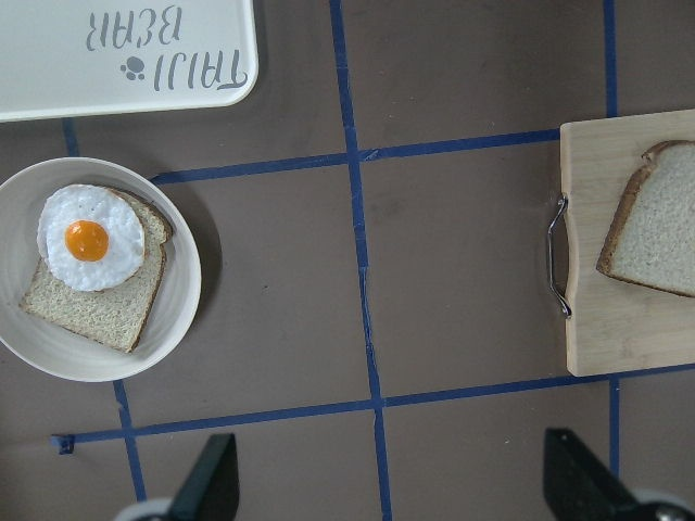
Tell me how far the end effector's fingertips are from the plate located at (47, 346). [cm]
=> 41.5 centimetres
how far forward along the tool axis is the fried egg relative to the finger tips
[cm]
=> 27.3 centimetres
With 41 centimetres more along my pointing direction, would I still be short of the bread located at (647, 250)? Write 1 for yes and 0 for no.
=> 0
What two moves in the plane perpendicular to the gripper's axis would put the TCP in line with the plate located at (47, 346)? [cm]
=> left 28.8 centimetres and down 5.4 centimetres
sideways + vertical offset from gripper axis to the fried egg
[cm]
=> left 23.2 centimetres and up 4.7 centimetres
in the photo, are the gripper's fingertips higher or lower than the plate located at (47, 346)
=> lower
